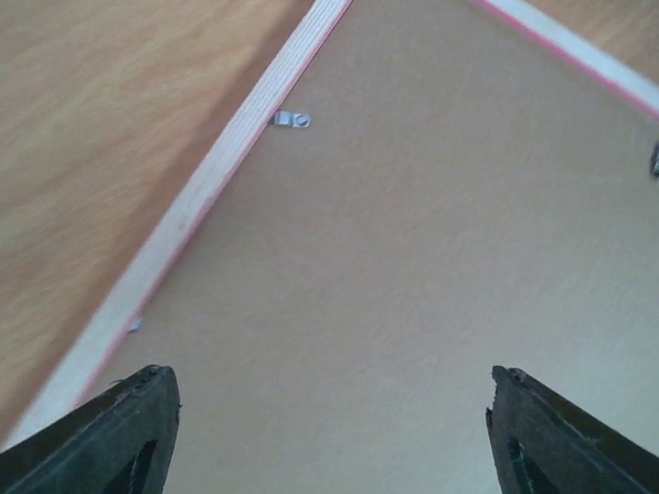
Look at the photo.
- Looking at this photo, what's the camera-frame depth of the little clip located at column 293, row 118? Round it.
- 23 cm
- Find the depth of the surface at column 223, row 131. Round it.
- 23 cm
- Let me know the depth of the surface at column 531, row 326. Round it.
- 23 cm
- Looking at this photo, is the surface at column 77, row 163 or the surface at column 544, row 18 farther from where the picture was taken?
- the surface at column 544, row 18
